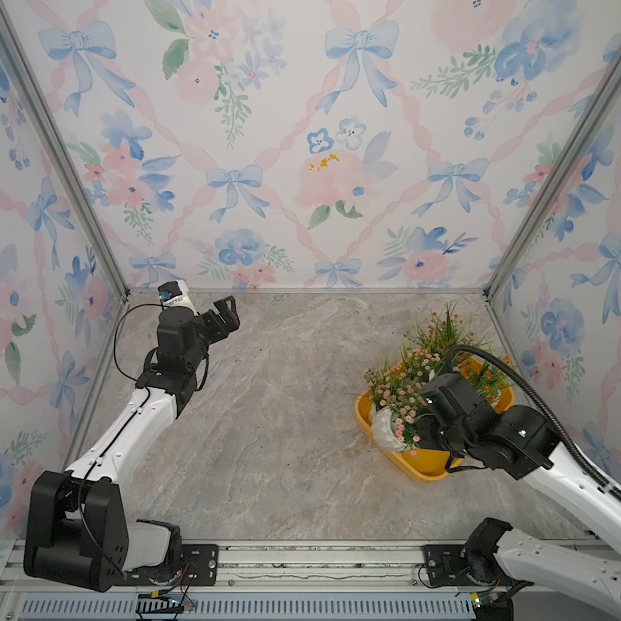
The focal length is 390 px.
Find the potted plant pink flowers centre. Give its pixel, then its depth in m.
(404, 374), 0.839 m
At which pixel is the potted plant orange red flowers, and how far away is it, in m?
(491, 383), 0.874 m
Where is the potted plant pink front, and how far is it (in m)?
(392, 417), 0.728 m
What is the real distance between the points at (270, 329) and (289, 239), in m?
0.268
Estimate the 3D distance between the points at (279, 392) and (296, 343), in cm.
16.4
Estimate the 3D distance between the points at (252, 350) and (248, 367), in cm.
6.1
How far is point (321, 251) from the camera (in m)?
1.157
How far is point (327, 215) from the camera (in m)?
1.061
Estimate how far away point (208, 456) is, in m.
0.898
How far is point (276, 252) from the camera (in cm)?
115.7
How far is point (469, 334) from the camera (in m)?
0.921
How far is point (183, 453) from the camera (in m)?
0.902
